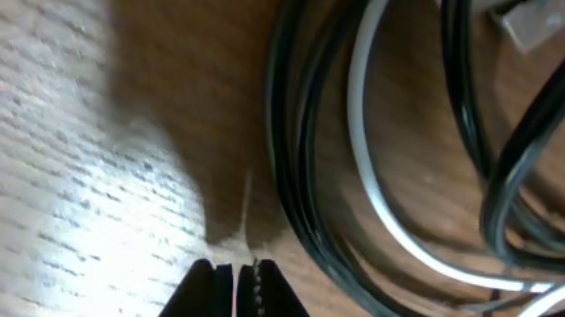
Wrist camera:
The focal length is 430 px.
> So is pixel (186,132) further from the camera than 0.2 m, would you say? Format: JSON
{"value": false}
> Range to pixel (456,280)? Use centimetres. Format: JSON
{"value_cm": 12.4}
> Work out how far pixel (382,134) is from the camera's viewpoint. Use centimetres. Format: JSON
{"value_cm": 9.7}
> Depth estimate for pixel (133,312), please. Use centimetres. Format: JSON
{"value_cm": 11.3}
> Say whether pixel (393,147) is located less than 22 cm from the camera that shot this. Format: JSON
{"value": true}
